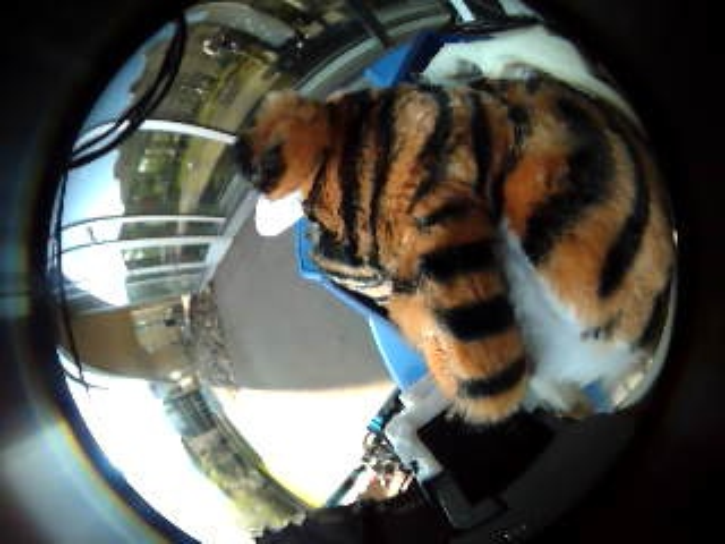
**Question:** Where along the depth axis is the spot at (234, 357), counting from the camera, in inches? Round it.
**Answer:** About 110 in

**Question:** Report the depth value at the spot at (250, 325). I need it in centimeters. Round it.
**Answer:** About 214 cm

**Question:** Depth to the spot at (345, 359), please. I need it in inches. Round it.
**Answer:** About 52 in

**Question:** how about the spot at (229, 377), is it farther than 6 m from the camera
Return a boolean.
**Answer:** False

